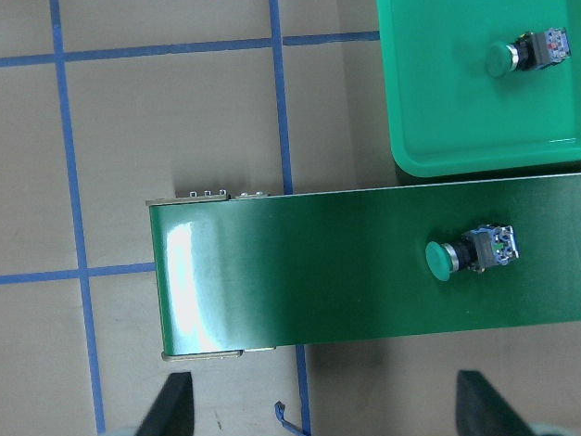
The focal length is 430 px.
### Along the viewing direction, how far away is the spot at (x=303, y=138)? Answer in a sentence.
The distance between the lens and the spot at (x=303, y=138) is 0.486 m.

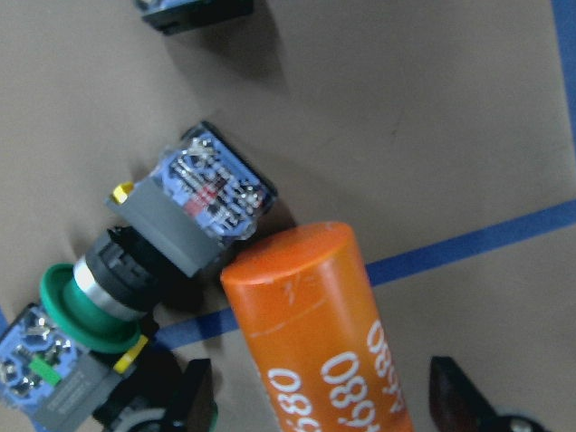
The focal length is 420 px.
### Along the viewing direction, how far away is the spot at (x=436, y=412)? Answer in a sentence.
The distance between the lens and the spot at (x=436, y=412) is 0.142 m.

